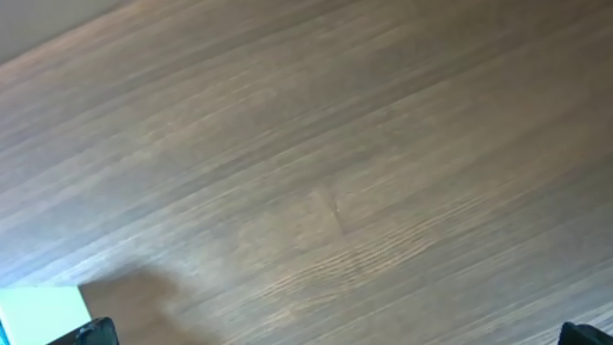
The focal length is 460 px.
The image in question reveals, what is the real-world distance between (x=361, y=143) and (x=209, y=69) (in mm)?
179

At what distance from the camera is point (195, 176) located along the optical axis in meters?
0.46

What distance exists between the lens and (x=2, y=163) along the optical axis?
49.8cm

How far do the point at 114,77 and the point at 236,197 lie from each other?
19.1cm

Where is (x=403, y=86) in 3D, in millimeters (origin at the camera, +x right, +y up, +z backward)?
(98, 87, -451)

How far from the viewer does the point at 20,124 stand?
506mm

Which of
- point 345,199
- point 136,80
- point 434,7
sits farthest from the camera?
point 136,80

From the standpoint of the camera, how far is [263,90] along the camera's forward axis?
18.62 inches

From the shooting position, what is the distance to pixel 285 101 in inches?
18.36

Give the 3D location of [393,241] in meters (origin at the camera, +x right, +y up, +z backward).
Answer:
(0.081, -0.064, -0.417)

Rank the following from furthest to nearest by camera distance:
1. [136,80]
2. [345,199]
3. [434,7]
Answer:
[136,80], [434,7], [345,199]

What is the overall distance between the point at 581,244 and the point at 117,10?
1.754 feet

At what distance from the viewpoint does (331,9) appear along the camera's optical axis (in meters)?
0.48

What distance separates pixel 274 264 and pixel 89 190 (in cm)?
20.4

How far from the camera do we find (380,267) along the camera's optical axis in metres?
0.41

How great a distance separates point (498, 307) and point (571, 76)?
0.24m

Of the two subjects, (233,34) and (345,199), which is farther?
(233,34)

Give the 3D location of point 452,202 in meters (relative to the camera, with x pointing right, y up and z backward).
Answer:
(0.138, -0.028, -0.416)

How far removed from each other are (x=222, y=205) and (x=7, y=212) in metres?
0.22

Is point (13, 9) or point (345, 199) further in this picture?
point (13, 9)

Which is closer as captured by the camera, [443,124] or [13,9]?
[443,124]

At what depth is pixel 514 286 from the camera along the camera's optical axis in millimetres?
390

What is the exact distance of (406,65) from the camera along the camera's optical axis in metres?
0.46
